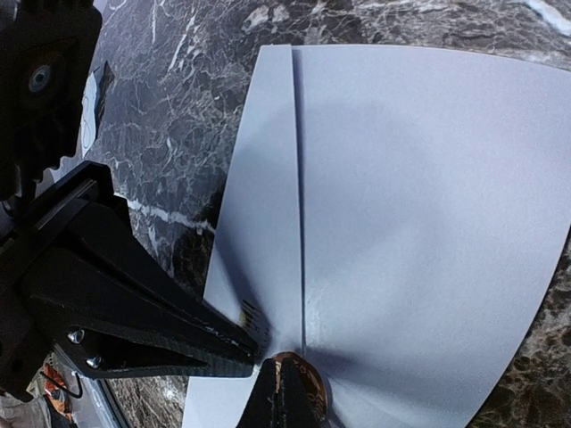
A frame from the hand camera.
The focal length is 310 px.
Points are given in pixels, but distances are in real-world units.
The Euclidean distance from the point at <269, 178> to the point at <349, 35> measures 5.6 cm.
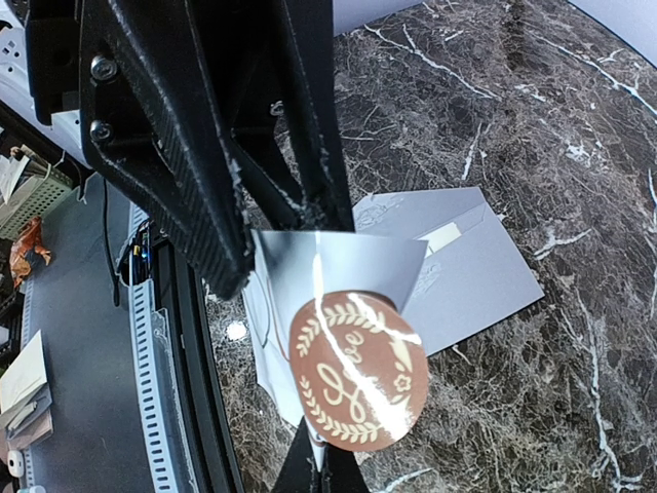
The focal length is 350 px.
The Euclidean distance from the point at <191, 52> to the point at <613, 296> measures 35.6 cm.
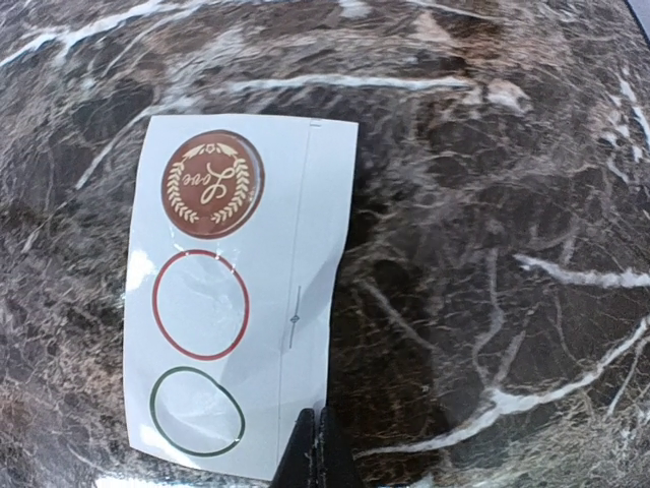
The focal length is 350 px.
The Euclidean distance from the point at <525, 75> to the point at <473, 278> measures 7.7 cm.
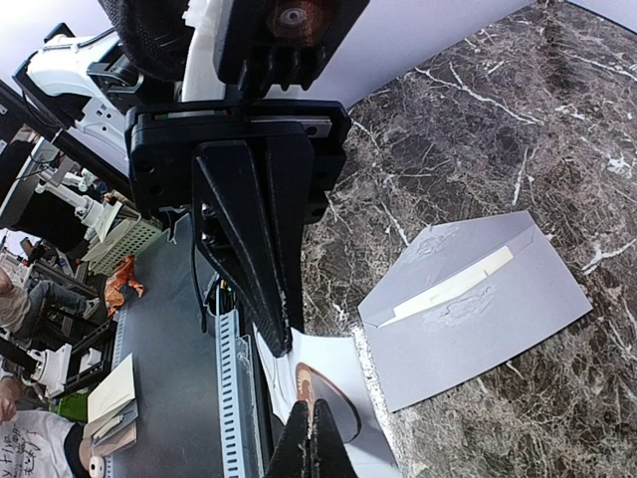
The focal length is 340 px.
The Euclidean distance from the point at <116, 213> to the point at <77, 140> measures 20.7 cm.
